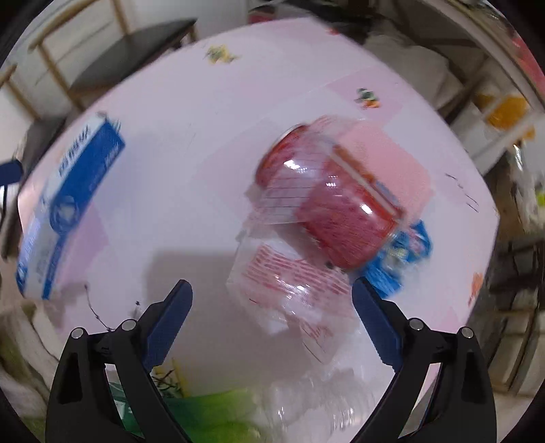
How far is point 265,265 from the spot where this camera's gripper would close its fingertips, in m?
0.028

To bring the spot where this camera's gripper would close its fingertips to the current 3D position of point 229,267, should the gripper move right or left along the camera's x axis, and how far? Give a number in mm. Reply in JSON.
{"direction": "left", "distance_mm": 32}

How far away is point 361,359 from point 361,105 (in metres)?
0.284

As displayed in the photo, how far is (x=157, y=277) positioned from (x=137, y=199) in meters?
0.076

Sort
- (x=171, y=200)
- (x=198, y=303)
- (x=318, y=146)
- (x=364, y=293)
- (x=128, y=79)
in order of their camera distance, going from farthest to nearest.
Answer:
(x=128, y=79), (x=171, y=200), (x=198, y=303), (x=318, y=146), (x=364, y=293)

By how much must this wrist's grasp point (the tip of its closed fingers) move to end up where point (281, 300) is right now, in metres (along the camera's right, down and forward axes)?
(0.007, 0.019, 0.022)

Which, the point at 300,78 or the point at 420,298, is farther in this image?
the point at 300,78

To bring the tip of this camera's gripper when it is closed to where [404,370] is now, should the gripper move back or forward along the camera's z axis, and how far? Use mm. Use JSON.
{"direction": "back", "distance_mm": 84}

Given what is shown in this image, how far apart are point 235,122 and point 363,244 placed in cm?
16.9

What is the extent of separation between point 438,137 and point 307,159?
0.281 meters

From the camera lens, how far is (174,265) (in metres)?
0.153

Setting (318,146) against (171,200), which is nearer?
(318,146)

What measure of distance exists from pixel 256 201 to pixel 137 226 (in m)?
0.108

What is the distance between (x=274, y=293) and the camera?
0.152 meters

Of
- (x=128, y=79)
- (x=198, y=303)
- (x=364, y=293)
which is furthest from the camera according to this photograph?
(x=128, y=79)

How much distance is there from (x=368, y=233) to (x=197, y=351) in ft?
0.491

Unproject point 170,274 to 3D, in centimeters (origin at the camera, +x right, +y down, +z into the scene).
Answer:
(-8.0, 3.9, 15.1)

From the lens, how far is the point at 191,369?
130 mm

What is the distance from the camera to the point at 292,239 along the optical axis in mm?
166

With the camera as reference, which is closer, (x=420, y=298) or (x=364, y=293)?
(x=364, y=293)

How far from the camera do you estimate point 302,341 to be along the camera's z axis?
5.68 inches

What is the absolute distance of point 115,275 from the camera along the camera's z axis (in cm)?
14.5

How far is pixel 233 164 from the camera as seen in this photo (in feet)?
0.596

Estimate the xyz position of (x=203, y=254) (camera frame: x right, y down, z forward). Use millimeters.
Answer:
(-52, 22, 158)

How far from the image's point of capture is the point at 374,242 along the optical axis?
0.368ft

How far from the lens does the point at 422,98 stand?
254mm

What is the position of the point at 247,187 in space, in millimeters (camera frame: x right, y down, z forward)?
(-19, -32, 176)
